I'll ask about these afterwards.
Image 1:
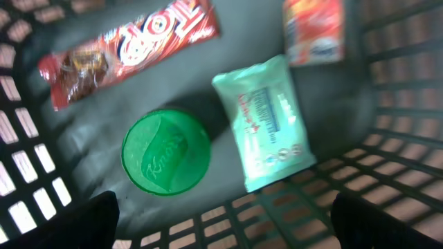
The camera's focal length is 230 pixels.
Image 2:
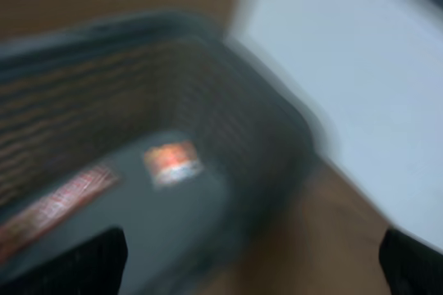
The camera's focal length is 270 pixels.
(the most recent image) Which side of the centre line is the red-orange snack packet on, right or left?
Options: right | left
left
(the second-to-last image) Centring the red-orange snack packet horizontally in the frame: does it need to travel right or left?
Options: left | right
right
